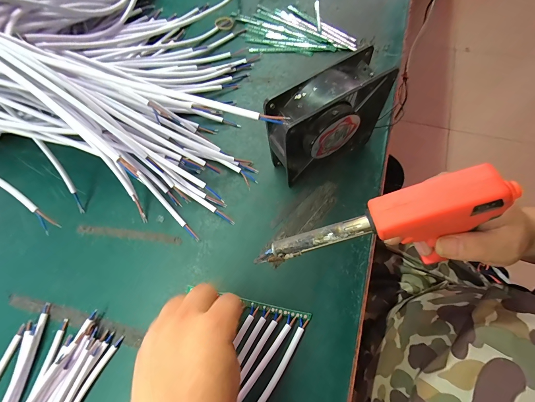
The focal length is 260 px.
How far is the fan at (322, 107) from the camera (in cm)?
28.9
